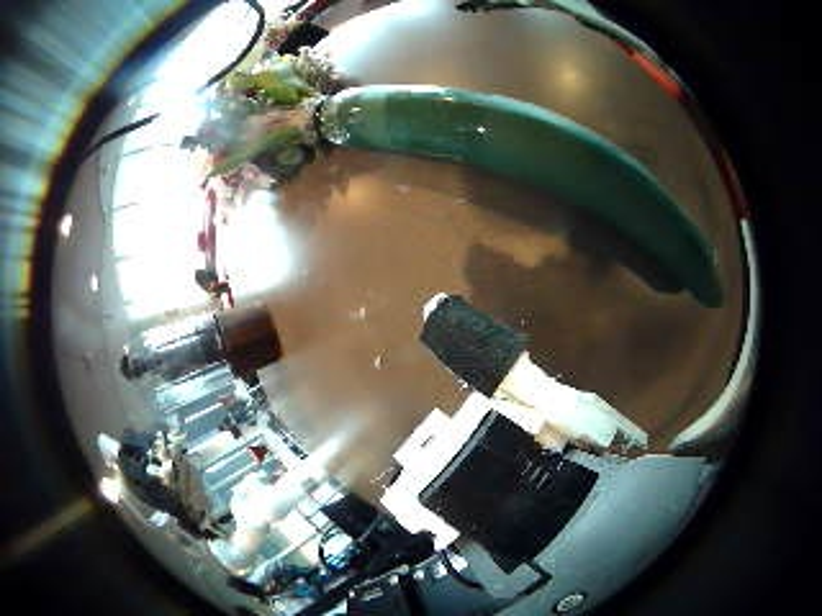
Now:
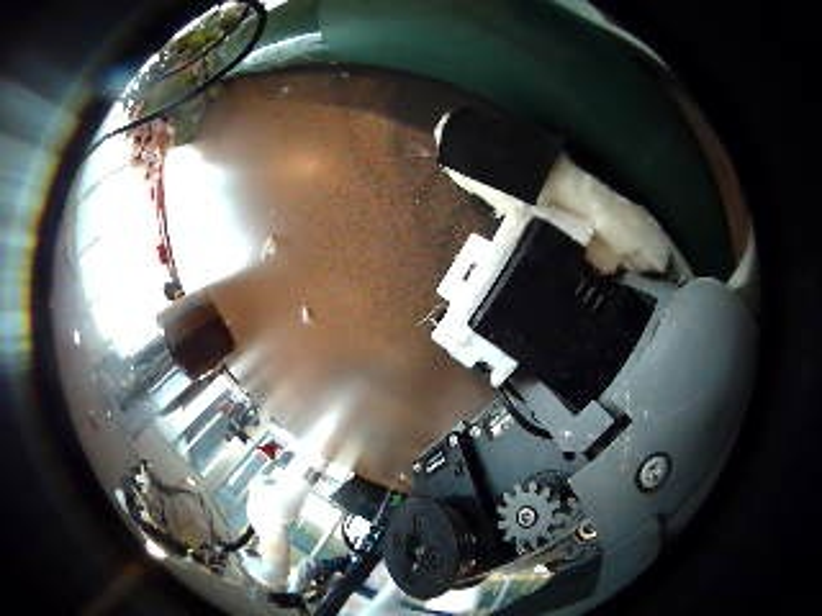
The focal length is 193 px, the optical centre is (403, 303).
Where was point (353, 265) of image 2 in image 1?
[426, 348]
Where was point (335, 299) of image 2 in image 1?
[408, 361]
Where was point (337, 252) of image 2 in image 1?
[419, 339]
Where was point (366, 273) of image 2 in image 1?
[433, 354]
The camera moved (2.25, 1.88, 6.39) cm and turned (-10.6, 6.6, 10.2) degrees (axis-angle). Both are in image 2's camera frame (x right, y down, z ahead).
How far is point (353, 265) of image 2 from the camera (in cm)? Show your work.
Match in image 1: (426, 348)
Lens distortion: small
With the camera's turn undone = (426, 348) rotated by (10.6, -6.6, -10.2) degrees = (408, 309)
Disparity in x = 408 - 353 = 55 px
Pixels from centre = 408 - 403 = 5 px
Depth = (focal length * move right - pixels from centre * move ahead) / disparity = (193 * 2.25 - 5 * 6.39) / 55 = (434.25 - 31.95) / 55 = 402.3 / 55 = 7.3 cm
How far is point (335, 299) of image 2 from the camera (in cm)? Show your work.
Match in image 1: (408, 361)
Lens distortion: small
With the camera's turn undone = (408, 361) rotated by (10.6, -6.6, -10.2) degrees = (393, 324)
Disparity in x = 393 - 335 = 58 px
Pixels from centre = 393 - 403 = -10 px
Depth = (focal length * move right - pixels from centre * move ahead) / disparity = (193 * 2.25 - (-10) * 6.39) / 58 = (434.25 - (-63.9)) / 58 = 498.15 / 58 = 8.6 cm
